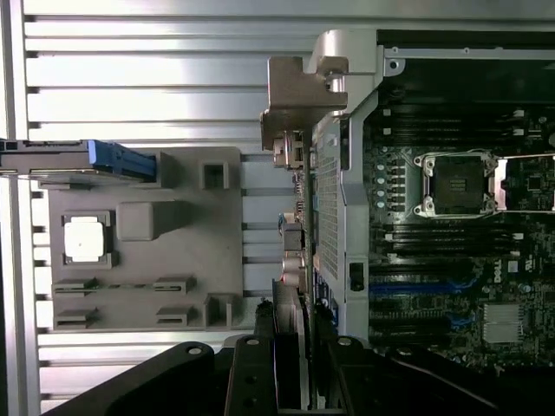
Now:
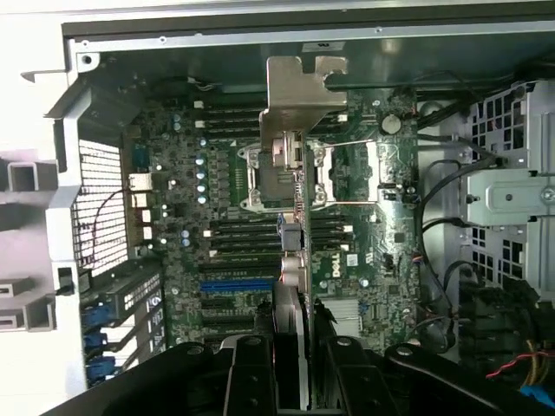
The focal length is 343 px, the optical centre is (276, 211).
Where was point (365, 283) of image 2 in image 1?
[527, 289]
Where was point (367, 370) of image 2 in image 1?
on the gripper
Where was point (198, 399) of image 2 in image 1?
on the gripper
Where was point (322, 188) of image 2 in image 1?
[490, 197]
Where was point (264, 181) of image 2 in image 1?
[436, 188]
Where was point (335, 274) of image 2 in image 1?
[496, 279]
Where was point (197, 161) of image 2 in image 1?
[378, 167]
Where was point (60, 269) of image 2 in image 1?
[352, 265]
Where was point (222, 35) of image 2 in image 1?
[520, 50]
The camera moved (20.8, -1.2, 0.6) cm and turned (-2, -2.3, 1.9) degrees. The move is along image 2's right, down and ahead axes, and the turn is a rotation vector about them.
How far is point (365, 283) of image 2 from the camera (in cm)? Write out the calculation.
Match in image 1: (527, 289)
Lens distortion: small
Corrected for the turn = (527, 289) rotated by (2, 2.3, -1.9) degrees = (549, 270)
Shift in x = 549 - 365 = 184 px
Pixels from centre = 549 - 276 = 273 px
Depth = (focal length · move right - pixels from centre · move ahead) / shift = (343 · 20.8 - 273 · 0.6) / 184 = (7134.4 - 163.8) / 184 = 6970.6 / 184 = 37.9 cm
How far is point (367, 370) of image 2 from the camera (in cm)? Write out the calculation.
Match in image 1: it moves with the camera, so can't triangulate
Estimated depth ≈ 8.7 cm
